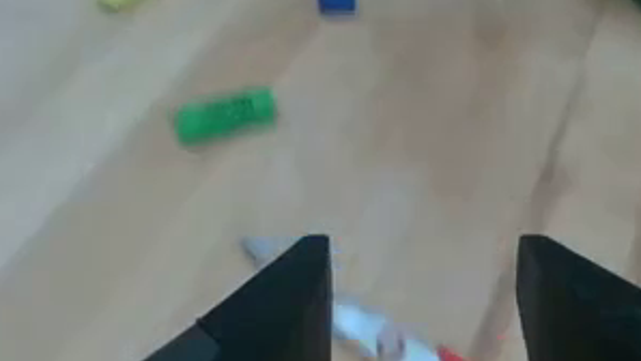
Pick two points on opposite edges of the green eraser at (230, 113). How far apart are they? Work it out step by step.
Real size: about 4.8 cm
Opposite edges: (175, 128), (273, 103)
Size in pixels = sqrt((273 - 175)^2 + (128 - 103)^2) = 101 px
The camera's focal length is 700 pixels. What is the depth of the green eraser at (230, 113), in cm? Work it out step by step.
Distance = focal length * real size / size in pixels = 700 * 4.8 / 101 = 33.3 cm
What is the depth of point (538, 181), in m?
0.321
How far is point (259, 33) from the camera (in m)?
0.382
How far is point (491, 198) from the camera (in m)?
0.315
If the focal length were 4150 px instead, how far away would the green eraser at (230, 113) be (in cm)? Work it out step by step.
Distance = focal length * real size / size in pixels = 4150 * 4.8 / 101 = 197.2 cm
